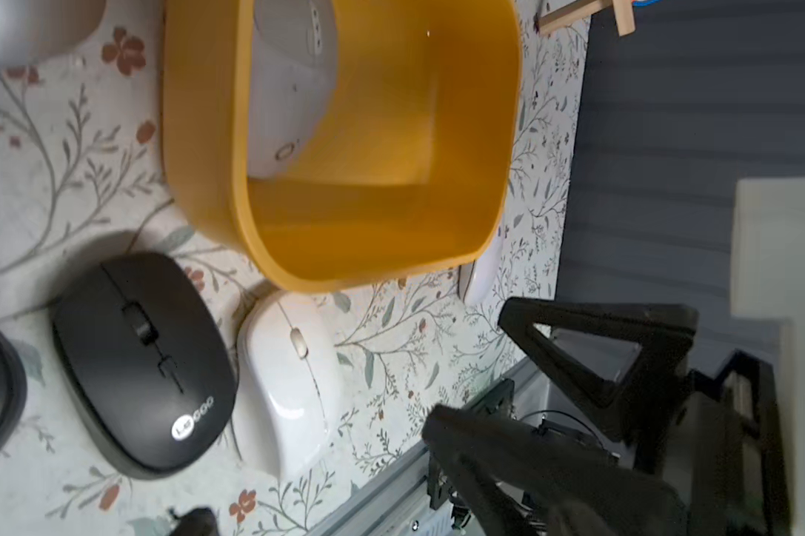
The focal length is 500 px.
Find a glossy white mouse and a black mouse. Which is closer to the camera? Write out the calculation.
Glossy white mouse: at (290, 383), depth: about 25.5 cm
Black mouse: at (138, 336), depth: about 18.9 cm
Depths: 18.9 < 25.5
Closer to the camera: black mouse
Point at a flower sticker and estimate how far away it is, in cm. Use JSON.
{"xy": [123, 52], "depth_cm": 19.1}
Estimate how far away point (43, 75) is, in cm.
17.0
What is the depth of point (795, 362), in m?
0.131
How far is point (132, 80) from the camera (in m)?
0.195
